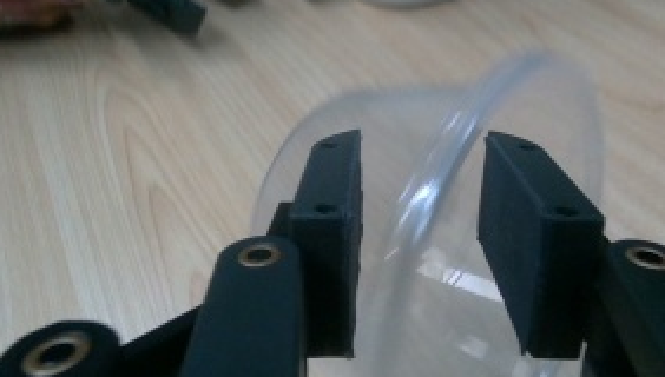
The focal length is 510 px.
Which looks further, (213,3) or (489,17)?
(213,3)

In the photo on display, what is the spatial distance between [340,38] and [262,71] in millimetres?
51

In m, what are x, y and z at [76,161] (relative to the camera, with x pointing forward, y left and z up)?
(0.281, 0.135, 0.015)

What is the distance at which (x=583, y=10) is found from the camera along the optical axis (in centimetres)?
28.3

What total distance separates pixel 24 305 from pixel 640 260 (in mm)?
242

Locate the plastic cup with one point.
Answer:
(439, 225)

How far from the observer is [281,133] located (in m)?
0.27

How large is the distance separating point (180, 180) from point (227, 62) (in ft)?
0.29

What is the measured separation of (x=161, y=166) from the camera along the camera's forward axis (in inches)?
10.54

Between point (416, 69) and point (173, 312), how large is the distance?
171 millimetres

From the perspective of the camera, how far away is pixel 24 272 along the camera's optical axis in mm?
243

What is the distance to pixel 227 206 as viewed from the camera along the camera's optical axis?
0.803 feet

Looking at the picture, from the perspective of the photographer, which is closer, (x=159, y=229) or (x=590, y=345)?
(x=590, y=345)

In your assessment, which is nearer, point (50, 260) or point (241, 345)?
point (241, 345)

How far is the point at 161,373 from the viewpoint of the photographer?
0.07 meters

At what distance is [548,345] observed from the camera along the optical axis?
0.265 ft

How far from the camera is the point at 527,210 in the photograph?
80 millimetres

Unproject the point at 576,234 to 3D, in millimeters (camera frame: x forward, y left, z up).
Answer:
(73, -36, -7)
